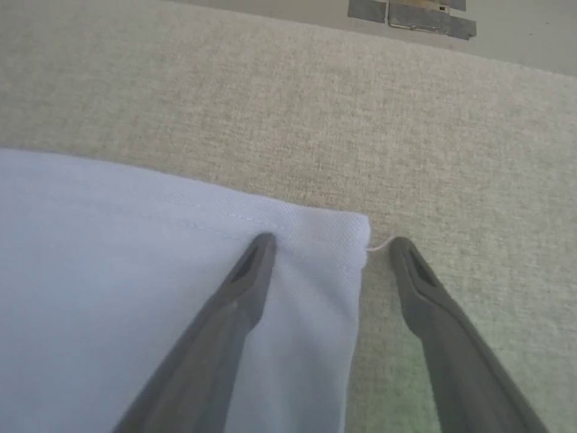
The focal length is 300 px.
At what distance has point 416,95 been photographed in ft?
0.393

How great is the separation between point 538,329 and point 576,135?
0.281 feet

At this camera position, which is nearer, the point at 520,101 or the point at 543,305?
the point at 543,305

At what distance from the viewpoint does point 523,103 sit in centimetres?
11.9

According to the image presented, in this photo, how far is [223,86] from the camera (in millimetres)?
121

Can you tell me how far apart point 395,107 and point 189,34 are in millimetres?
97

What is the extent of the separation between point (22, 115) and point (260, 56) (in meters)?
0.092

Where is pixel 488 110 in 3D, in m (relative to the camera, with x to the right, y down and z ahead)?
(0.086, -0.046, 0.118)

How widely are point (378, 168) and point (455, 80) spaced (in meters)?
0.058

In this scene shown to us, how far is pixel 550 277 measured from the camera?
0.099m

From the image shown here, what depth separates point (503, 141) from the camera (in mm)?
113

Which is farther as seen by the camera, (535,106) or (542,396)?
(535,106)

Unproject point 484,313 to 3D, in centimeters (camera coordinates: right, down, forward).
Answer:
(7.0, 3.5, 9.8)

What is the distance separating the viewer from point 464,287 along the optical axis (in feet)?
0.331

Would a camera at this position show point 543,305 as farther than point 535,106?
No

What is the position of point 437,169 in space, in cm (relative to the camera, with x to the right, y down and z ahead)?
(5.9, -1.9, 11.1)

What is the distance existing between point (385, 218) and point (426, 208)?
0.054 feet

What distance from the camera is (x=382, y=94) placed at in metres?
0.120

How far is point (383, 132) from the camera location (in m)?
0.115

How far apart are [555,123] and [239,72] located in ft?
0.452

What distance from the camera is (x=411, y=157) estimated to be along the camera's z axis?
0.113 metres
